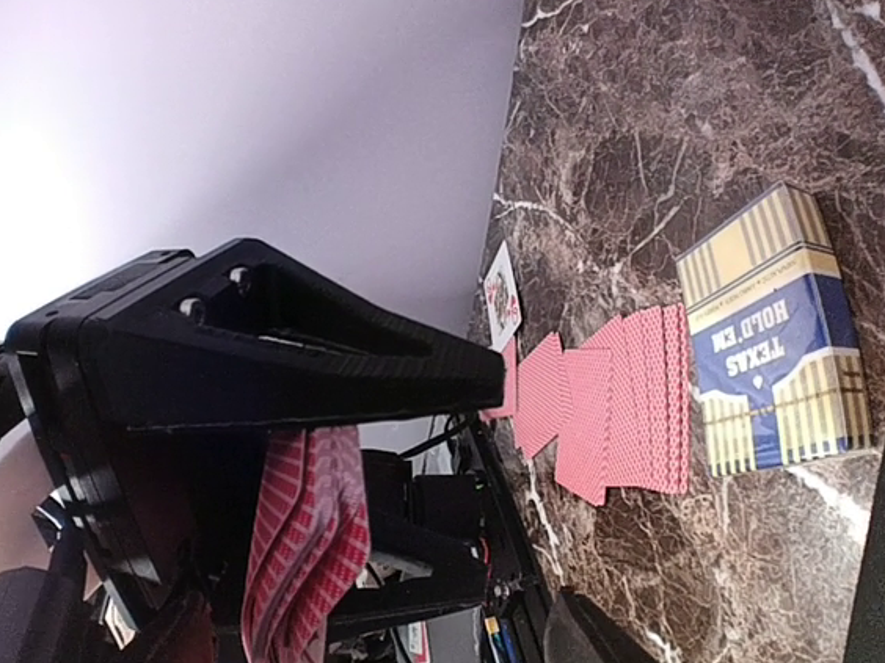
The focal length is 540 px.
(1) How far are you from the blue-and-yellow card box at (768, 312)? Measure from the fingertips. Measure in millimetres. No need to be exact.
Solution: 154 mm
